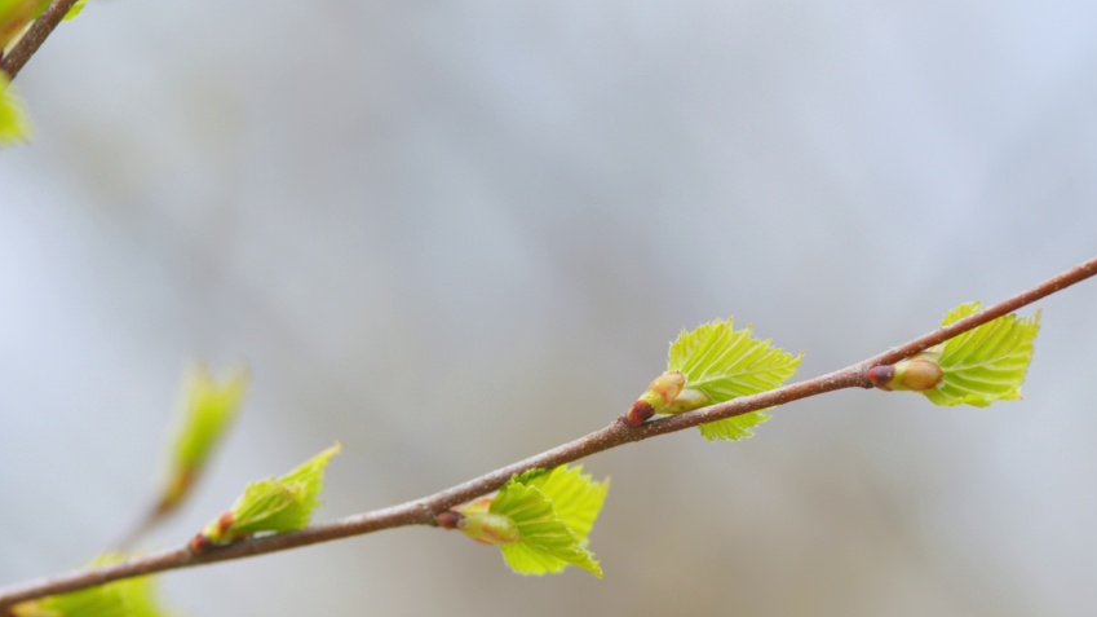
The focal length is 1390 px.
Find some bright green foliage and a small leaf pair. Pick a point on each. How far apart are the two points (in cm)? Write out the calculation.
Bright green foliage: pixel (102, 613), depth ≈ 17.0 cm
Small leaf pair: pixel (716, 377), depth ≈ 15.6 cm
Offset across the image ≈ 7.8 cm
Depth offset = 17.0 - 15.6 = 1.4 cm
Distance = √(offset across the image² + depth offset²) = √(7.8² + 1.4²) = 7.9 cm
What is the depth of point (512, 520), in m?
0.157
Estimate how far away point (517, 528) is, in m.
0.157
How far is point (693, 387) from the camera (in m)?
0.156
